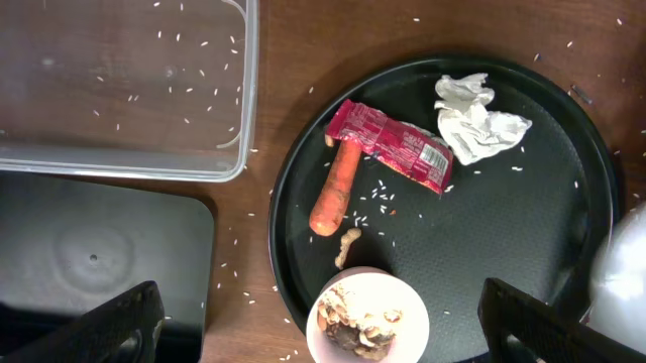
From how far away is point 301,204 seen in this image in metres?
0.343

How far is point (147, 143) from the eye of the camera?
33.6 cm

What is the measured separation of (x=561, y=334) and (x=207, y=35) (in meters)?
0.353

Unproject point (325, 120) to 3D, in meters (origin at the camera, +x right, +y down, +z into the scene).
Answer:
(0.001, -0.061, 0.324)

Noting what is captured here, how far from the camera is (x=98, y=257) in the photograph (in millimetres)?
347

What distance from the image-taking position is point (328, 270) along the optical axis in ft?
1.167

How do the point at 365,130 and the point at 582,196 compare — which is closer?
the point at 365,130

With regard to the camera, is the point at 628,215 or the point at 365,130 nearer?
the point at 365,130

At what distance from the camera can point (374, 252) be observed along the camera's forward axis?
1.164ft

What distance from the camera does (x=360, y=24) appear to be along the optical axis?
12.85 inches

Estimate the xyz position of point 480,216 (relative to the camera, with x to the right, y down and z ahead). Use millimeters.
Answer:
(169, 36, 351)

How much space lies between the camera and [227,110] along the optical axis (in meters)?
0.333

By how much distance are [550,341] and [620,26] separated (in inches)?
16.40

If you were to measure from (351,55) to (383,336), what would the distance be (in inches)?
11.49

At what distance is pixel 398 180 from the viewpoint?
0.345 metres

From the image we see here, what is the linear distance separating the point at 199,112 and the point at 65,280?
23.5 centimetres

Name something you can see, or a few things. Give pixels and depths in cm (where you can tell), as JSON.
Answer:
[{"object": "shallow black rectangular tray", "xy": [91, 263], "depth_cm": 34.8}, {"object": "clear plastic tub", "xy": [120, 86]}, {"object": "crumpled white tissue", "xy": [474, 115], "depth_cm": 31.1}, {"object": "red foil wrapper", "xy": [393, 146], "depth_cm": 30.9}]
